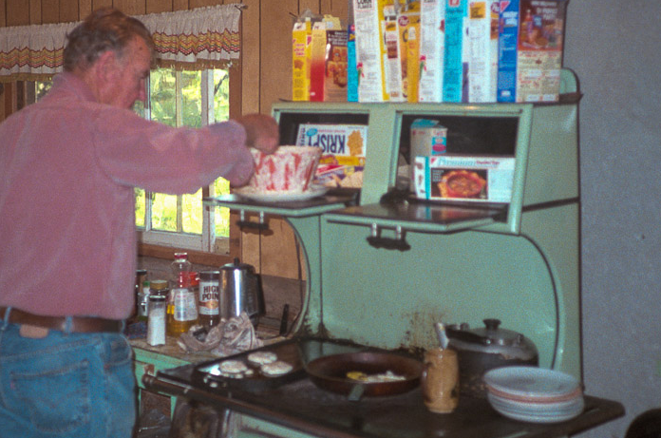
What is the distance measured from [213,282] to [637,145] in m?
1.36

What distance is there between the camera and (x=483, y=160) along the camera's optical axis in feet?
6.67

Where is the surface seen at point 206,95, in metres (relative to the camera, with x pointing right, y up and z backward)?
(-0.54, 0.53, -3.98)

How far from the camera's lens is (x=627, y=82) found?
2.17 m

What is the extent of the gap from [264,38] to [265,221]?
4.44ft

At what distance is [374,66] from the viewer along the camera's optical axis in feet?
7.39

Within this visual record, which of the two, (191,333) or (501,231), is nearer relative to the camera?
(501,231)

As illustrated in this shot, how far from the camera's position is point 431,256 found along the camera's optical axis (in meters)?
2.33

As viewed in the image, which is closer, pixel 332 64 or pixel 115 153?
pixel 115 153

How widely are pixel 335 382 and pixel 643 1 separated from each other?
111 cm

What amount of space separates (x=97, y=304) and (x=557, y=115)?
3.61ft

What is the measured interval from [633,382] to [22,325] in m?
1.42

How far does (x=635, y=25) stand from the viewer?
2146 mm

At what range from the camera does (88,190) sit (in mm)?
1968

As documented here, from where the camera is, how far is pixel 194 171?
1933 mm

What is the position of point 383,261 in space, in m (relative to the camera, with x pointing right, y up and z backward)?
(0.14, -0.11, -2.42)

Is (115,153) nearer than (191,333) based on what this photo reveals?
Yes

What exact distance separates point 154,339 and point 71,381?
0.77m

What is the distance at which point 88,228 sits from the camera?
1971 millimetres

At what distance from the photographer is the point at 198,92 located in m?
4.06

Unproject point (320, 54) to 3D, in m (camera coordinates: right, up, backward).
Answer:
(-0.03, 0.42, -2.40)
